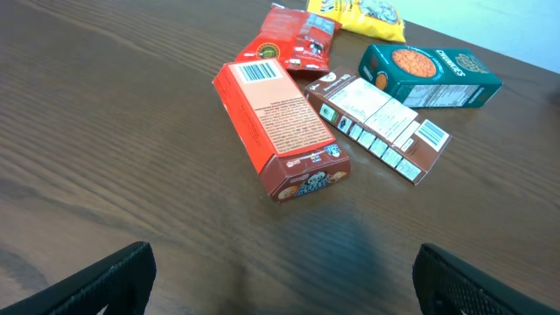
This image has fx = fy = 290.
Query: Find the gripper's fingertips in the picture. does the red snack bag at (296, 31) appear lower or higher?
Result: higher
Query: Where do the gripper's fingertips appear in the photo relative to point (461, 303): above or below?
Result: above
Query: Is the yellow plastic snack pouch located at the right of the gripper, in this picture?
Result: yes
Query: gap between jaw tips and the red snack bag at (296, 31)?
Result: roughly 13.0 in
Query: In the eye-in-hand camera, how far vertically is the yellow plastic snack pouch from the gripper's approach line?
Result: up by 3.0 in
